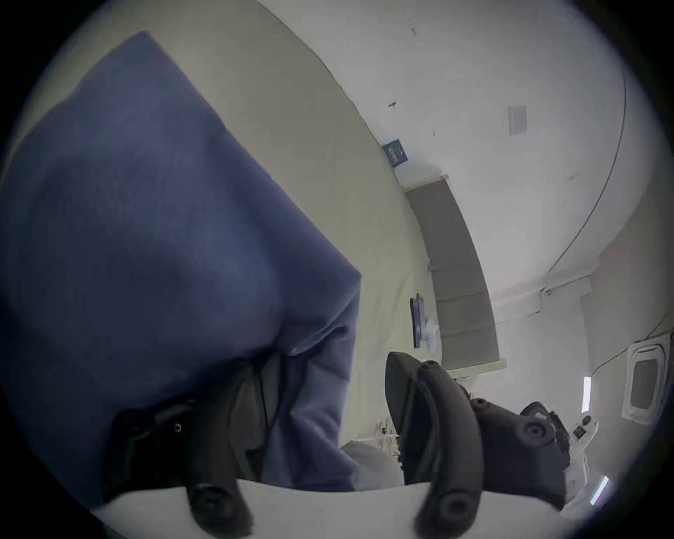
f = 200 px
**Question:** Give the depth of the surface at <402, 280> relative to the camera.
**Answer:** 19.2in.

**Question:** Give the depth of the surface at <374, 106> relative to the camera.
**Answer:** 31.4in.

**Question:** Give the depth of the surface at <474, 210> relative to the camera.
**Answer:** 57.8in.

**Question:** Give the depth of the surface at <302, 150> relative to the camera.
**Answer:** 8.2in.

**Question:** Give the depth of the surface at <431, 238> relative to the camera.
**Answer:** 39.6in.

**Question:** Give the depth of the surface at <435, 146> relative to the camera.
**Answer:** 38.9in.

